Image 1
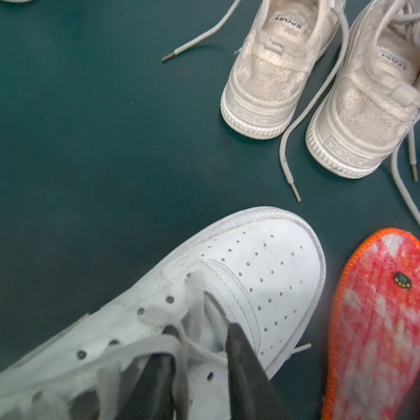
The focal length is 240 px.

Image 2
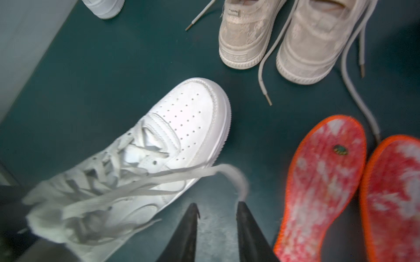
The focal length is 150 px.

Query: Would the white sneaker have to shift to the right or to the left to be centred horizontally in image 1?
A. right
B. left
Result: B
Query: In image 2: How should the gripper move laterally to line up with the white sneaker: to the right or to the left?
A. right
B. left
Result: B
